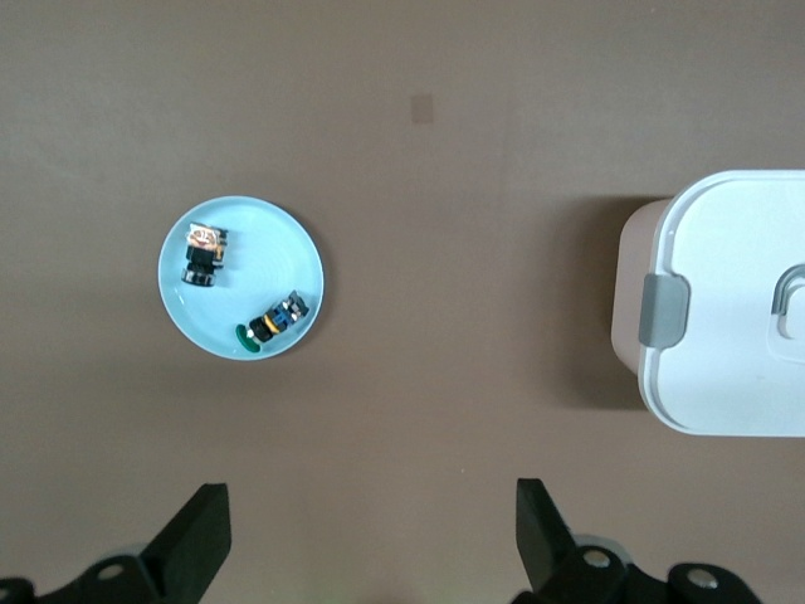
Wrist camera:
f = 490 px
[request] Robot gripper question: is the light blue plate at 272,261 within 80 centimeters of the fingertips in a straight line?
A) No
B) Yes
[reply] B)
[request] In the camera image, which side of the gripper is the toy figurine at 292,308 on: left or right?
A) right
B) left
[reply] B)
